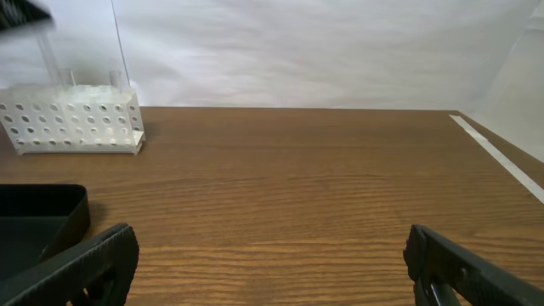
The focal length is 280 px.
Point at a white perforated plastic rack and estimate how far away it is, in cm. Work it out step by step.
Location: (80, 118)
Endpoints: (71, 152), (72, 86)
Size in the image = √((72 − 71)² + (152 − 86)²) = 66 px
Real size ≈ 10.1 cm
Depth = focal length × real size ÷ size in the image = 280 × 10.1 ÷ 66 = 42.8 cm
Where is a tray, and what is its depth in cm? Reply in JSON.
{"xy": [44, 209], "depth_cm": 32.2}
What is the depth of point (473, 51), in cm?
62.0
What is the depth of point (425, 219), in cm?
35.8
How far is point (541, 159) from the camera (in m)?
0.51
